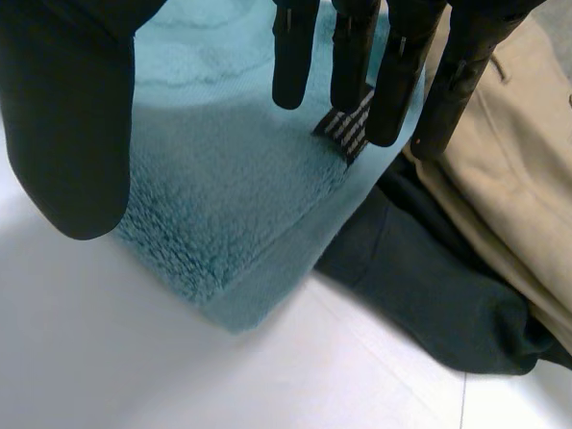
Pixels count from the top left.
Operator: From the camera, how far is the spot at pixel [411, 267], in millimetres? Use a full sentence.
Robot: In camera coordinates, the spot at pixel [411, 267] has a depth of 185 millimetres.
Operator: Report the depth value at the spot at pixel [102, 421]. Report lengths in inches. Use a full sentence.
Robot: Looking through the camera, the spot at pixel [102, 421] is about 3.9 inches away.
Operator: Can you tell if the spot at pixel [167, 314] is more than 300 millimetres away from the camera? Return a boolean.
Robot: False
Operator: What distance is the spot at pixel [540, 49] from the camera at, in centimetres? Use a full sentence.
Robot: In this image, the depth of the spot at pixel [540, 49] is roughly 24.6 centimetres.
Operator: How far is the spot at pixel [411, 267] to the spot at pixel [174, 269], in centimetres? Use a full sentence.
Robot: In the real scene, the spot at pixel [411, 267] and the spot at pixel [174, 269] are separated by 11.3 centimetres, point to point.
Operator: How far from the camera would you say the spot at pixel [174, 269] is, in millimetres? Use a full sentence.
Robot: The spot at pixel [174, 269] has a depth from the camera of 135 millimetres.
